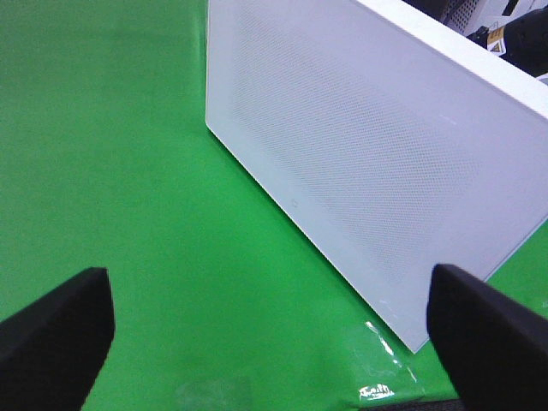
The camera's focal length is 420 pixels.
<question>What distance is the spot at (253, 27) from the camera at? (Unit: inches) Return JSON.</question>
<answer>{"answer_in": 14.0}</answer>
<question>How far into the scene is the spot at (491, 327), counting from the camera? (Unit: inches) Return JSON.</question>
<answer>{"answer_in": 3.6}</answer>
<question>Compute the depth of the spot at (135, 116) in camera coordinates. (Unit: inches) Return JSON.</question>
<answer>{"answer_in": 20.3}</answer>
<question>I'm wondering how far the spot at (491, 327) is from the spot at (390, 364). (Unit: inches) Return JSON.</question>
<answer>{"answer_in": 11.4}</answer>
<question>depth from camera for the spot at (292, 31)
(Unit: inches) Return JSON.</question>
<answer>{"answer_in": 12.3}</answer>
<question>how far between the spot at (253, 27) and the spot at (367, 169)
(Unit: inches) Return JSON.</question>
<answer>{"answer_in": 6.1}</answer>
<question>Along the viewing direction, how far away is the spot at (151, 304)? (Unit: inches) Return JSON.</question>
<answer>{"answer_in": 14.2}</answer>
